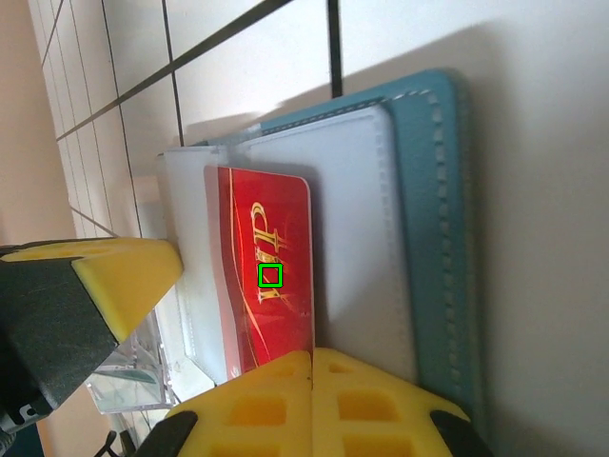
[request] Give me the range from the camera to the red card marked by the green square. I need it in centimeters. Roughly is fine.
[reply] It's about 10 cm away.
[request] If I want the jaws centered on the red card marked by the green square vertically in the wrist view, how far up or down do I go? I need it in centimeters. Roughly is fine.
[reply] 2 cm up in the wrist view.
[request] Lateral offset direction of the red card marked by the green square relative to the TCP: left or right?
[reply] Left.
